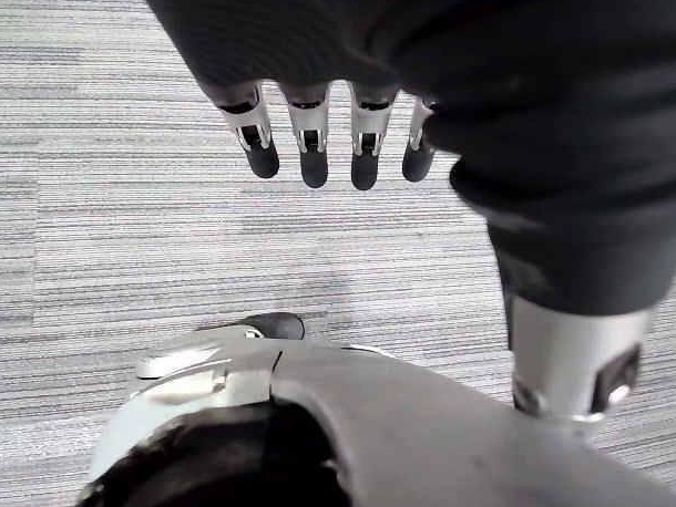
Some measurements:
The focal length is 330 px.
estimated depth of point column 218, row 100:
11.9cm
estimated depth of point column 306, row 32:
7.2cm
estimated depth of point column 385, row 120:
14.9cm
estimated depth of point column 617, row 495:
5.9cm
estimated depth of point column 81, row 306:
54.5cm
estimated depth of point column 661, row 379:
66.2cm
